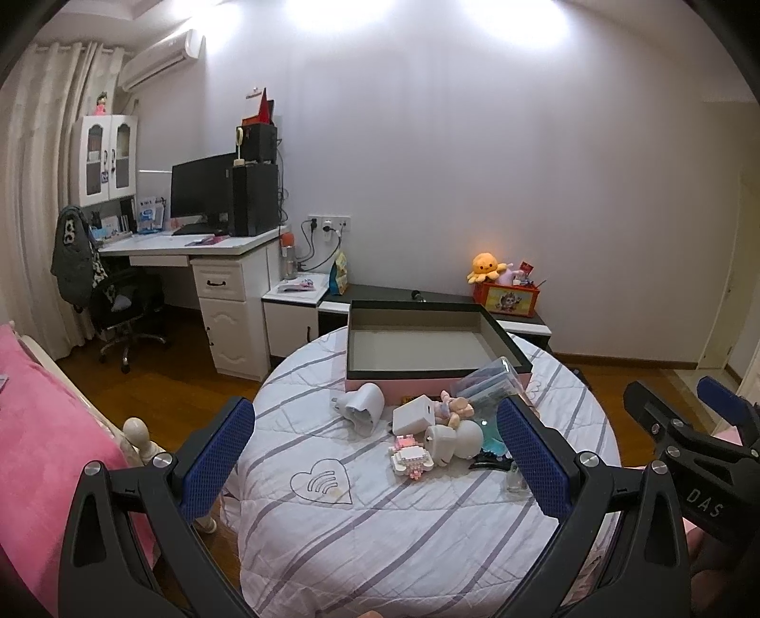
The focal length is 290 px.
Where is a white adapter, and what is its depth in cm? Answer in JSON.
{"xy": [364, 404], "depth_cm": 34.0}
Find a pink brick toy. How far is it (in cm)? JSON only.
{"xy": [411, 459], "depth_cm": 28.7}
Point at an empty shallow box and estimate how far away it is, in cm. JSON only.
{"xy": [418, 342], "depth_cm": 55.1}
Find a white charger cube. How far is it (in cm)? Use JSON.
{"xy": [412, 415], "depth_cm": 33.8}
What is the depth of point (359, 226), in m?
1.581
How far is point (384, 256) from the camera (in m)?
1.633
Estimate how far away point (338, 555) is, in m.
0.198
